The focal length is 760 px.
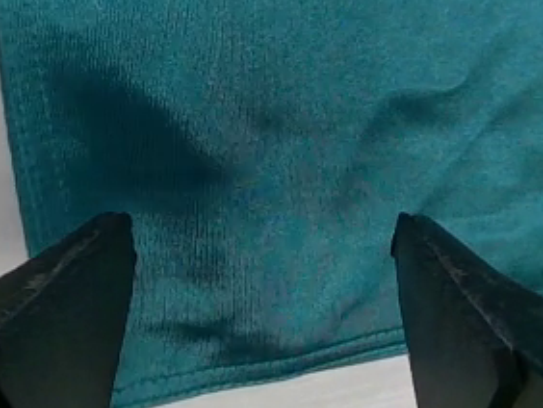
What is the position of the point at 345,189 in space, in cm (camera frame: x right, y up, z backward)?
(1.9, 0.4, -19.1)

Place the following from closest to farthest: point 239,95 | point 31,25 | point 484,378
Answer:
point 484,378 < point 31,25 < point 239,95

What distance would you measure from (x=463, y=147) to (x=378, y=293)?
4.6 cm

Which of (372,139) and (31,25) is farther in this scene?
(372,139)

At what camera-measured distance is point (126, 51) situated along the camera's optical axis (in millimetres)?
161

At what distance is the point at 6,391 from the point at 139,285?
10.1cm

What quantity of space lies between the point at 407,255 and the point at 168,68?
0.07m

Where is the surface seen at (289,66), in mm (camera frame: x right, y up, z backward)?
(4, 32, -173)

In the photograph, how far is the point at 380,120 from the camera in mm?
186

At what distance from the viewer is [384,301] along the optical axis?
209 mm

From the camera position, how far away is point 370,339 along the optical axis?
0.21 m

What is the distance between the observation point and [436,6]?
6.98 inches

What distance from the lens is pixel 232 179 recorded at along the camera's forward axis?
0.18 meters

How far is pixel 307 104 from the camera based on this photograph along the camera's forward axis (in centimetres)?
17.8

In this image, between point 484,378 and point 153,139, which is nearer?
point 484,378

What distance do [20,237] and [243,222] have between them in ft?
0.17

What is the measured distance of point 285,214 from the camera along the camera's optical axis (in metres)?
0.19

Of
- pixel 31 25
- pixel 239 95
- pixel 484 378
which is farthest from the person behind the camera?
pixel 239 95

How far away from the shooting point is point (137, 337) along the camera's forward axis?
0.19 metres

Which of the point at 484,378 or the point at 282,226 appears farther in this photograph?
the point at 282,226

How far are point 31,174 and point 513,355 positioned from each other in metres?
0.12

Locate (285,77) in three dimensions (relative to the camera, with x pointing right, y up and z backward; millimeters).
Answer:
(3, 29, -174)

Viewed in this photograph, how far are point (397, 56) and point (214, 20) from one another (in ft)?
0.15
